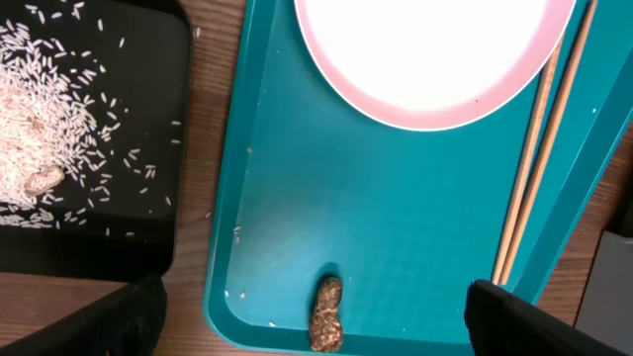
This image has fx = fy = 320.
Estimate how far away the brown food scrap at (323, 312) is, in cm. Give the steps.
True size ≈ 2.3 cm
Edge pixels: (311, 312), (338, 312)
Size in the image = 338 − 311 = 27 px
Distance from the camera = focal length × true size ÷ size in the image = 320 × 2.3 ÷ 27 = 27.3 cm
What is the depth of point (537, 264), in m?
0.298
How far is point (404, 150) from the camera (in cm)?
25.2
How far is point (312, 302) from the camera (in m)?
0.287
